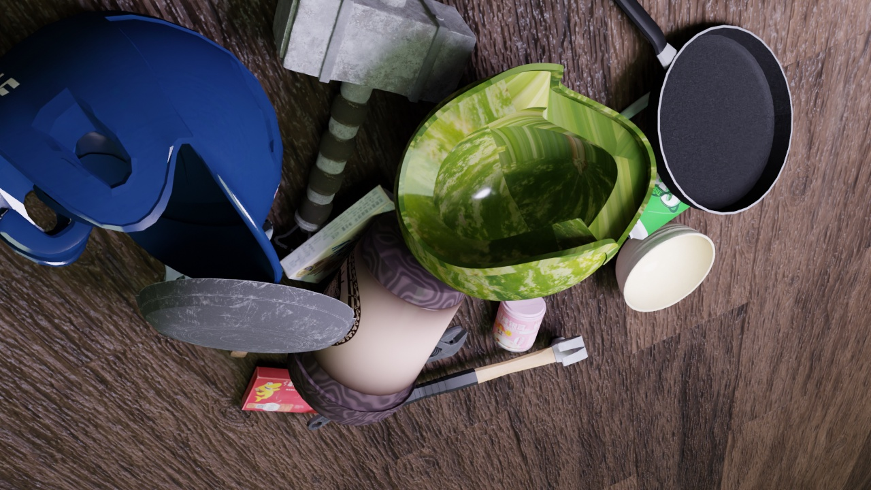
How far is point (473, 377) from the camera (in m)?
0.96
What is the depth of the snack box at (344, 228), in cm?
74.1
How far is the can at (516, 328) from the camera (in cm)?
94.0
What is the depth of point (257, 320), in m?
0.66
